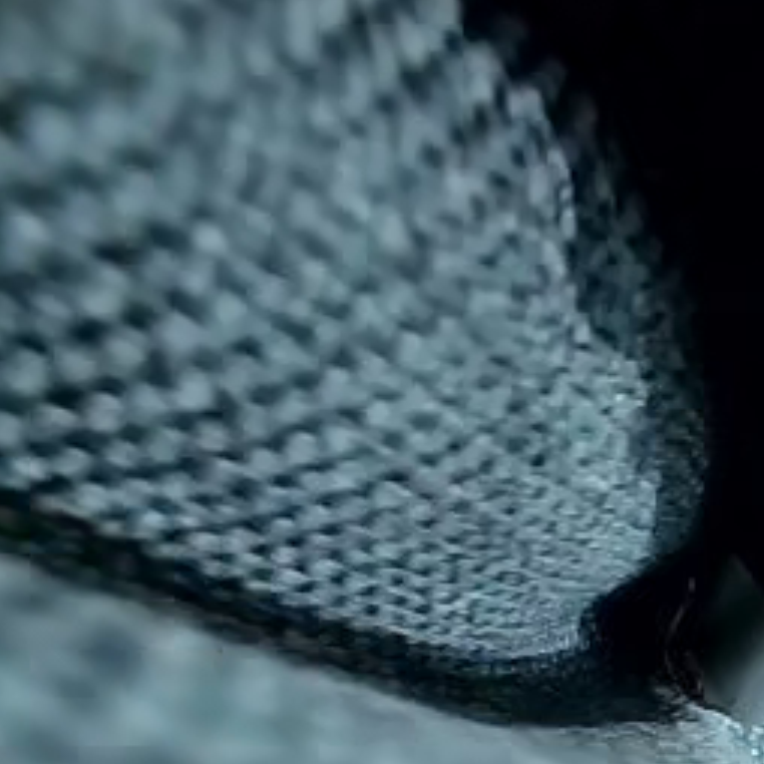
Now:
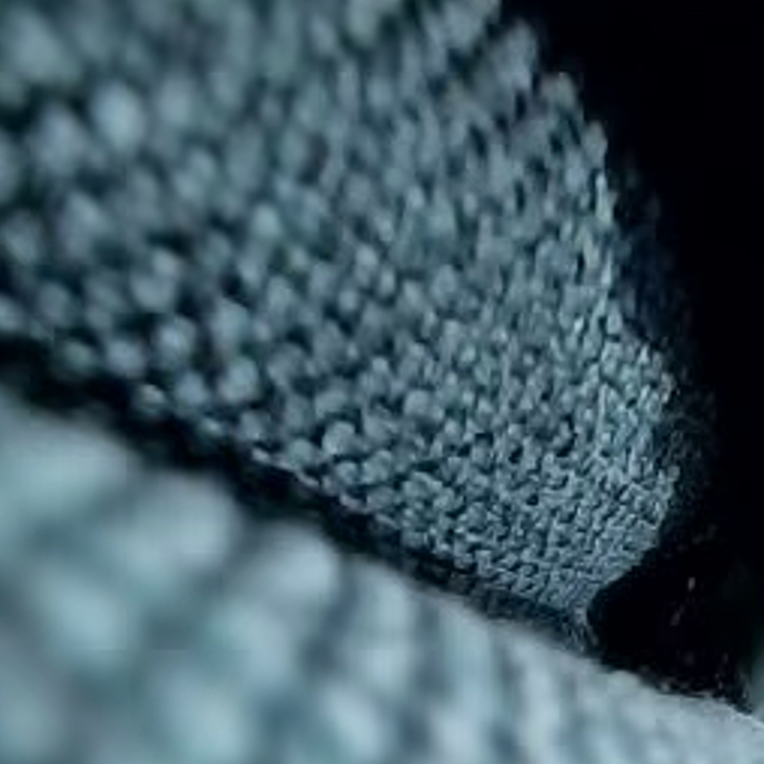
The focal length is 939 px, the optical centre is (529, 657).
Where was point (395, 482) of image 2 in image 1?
moved
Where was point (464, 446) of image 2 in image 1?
moved
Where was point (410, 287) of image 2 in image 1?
moved
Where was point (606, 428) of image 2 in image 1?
moved
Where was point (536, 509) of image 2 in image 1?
moved
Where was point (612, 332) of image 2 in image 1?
moved
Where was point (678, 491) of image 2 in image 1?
on the gripper
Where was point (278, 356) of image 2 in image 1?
moved
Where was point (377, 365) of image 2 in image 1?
moved
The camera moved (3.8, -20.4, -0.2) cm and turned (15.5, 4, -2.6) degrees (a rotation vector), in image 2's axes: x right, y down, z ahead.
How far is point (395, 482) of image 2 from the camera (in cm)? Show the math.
Same point in image 1: it moved, so can't triangulate
Estimated depth ~ 6.2 cm
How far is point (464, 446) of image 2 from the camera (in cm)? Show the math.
Same point in image 1: it moved, so can't triangulate
Estimated depth ~ 6.4 cm
